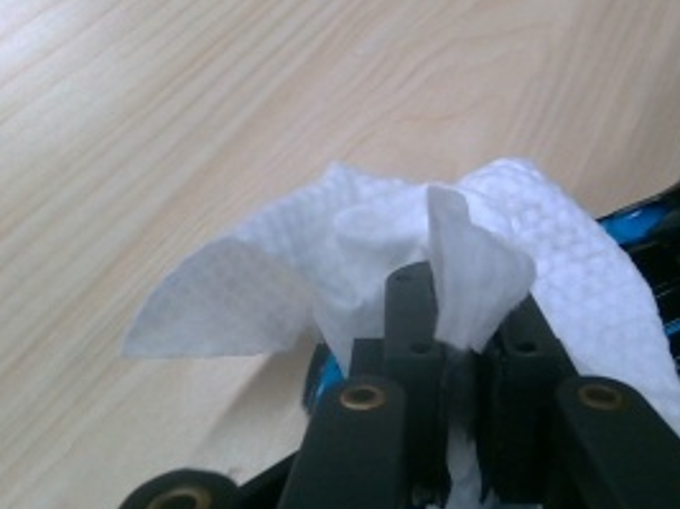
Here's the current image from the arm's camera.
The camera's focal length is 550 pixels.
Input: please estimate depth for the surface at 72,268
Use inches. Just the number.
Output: 5.8
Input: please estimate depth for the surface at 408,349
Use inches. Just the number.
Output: 2.8
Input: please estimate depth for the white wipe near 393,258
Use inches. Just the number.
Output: 3.6
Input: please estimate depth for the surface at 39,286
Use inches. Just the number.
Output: 5.7
